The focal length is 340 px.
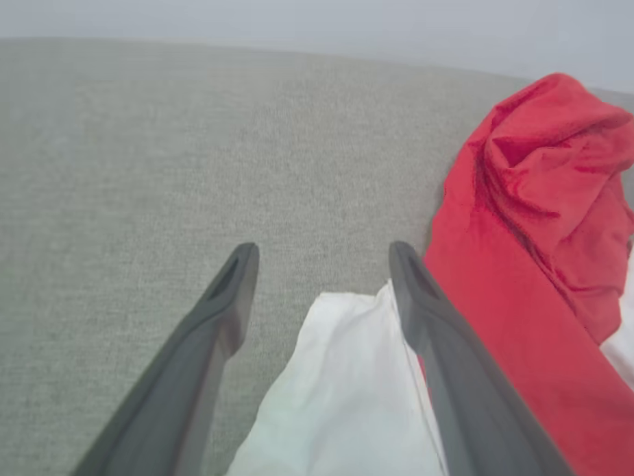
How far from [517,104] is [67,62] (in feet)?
1.329

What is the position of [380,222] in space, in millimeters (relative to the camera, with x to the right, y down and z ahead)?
(44, -11, 232)

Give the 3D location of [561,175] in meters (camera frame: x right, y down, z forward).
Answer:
(0.186, -0.047, 0.241)

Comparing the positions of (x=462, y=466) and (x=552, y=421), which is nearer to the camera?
(x=462, y=466)

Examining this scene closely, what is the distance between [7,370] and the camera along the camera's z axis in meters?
0.165

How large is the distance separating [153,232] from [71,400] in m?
0.096

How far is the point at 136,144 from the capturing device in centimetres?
25.3

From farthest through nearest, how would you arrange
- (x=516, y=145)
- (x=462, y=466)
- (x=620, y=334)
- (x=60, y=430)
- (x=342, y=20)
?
(x=342, y=20)
(x=516, y=145)
(x=620, y=334)
(x=60, y=430)
(x=462, y=466)

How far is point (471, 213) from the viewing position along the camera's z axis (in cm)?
22.4

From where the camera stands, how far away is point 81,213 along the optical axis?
0.214 metres

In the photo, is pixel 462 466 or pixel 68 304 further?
pixel 68 304

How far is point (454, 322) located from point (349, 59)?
15.16 inches

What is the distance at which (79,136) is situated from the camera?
0.829ft

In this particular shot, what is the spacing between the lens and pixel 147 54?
1.111 feet

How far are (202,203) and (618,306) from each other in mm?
268

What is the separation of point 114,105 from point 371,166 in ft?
0.709

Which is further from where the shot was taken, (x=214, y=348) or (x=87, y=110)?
(x=87, y=110)

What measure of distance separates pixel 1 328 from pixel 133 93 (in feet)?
0.679

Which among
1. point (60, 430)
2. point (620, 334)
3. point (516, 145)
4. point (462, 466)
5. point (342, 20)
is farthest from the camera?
point (342, 20)

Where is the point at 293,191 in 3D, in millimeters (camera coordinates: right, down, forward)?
(-17, -33, 239)

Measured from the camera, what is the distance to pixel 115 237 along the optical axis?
0.207m

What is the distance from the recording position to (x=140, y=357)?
0.174 m

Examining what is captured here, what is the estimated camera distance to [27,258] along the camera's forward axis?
195 millimetres
